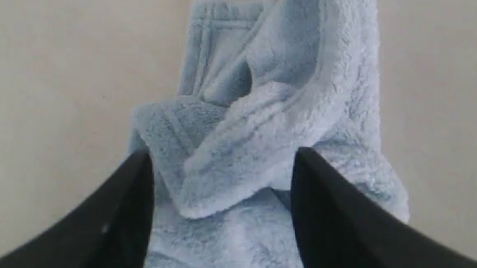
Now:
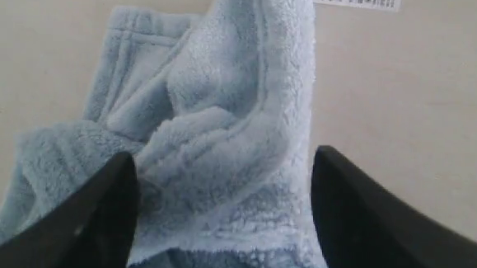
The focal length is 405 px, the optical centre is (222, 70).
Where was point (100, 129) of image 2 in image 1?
[198, 101]
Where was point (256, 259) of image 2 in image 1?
hidden
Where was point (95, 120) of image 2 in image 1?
[192, 95]
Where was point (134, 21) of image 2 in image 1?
[212, 10]
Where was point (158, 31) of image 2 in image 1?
[235, 17]
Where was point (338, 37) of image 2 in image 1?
[397, 4]
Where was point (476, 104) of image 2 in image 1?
out of view
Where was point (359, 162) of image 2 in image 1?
[426, 108]
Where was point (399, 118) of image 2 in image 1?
[459, 67]
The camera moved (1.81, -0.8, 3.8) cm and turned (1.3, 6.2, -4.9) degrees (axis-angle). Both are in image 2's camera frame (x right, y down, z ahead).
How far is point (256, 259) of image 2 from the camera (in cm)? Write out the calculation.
Match in image 1: hidden, so can't triangulate
Depth by eye ≈ 13.9 cm
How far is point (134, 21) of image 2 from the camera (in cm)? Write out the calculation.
Match in image 1: (212, 10)
Lens distortion: small
Without the rotation = (212, 10) rotated by (-1.3, -6.2, 4.9) degrees = (173, 16)
Parallax in x = 173 - 134 = 39 px
Pixels from centre = 173 - 222 = -49 px
Depth = (focal length * move right - pixels from centre * move ahead) / parallax = (405 * 1.81 - (-49) * 3.8) / 39 = (733.05 - (-186.2)) / 39 = 919.25 / 39 = 23.6 cm
